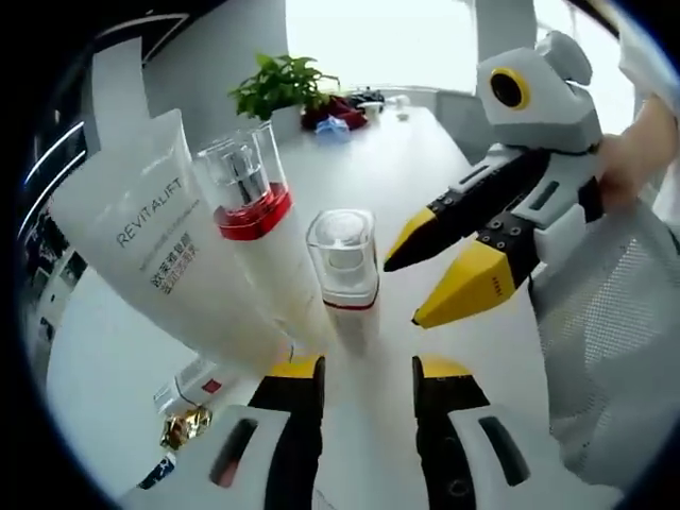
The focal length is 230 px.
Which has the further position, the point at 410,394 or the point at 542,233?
the point at 410,394

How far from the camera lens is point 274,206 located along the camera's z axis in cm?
10.2

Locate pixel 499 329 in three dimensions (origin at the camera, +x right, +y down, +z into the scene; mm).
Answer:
(130, 64, 176)

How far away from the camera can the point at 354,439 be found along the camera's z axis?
0.125 metres

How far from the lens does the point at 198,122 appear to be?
1.726 metres

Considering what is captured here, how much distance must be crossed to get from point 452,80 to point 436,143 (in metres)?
1.620

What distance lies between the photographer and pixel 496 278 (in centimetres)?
8.7

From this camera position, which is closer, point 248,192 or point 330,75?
point 248,192

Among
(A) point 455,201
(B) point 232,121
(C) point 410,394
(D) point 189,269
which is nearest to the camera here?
(D) point 189,269

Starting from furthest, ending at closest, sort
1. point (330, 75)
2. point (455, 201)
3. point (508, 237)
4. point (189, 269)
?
1. point (330, 75)
2. point (455, 201)
3. point (508, 237)
4. point (189, 269)

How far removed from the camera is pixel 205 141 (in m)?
1.923

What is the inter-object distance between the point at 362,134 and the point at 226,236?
70.5cm

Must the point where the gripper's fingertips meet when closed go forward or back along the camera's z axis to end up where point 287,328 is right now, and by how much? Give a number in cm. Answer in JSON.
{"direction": "forward", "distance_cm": 2.1}

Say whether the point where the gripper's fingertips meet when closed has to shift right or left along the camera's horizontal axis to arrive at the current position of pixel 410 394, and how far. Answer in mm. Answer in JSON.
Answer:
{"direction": "right", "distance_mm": 40}

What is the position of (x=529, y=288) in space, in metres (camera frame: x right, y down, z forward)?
(0.193, 0.031, 0.205)

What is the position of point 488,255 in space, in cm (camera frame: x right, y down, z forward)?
(5.6, -0.3, 8.8)

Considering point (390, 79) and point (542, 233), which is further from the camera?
point (390, 79)

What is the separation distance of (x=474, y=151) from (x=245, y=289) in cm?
146.8

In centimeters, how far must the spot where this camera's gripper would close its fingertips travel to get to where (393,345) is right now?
6.6

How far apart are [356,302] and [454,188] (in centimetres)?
9.5

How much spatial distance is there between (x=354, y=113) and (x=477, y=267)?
812 millimetres

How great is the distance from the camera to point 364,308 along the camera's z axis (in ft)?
0.373

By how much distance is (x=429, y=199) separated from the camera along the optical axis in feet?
1.114

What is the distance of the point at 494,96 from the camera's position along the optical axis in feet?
0.307

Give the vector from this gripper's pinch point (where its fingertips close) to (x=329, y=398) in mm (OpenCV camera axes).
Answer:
(-22, 55, 25)

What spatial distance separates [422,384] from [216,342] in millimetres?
87

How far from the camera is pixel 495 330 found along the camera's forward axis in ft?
0.578
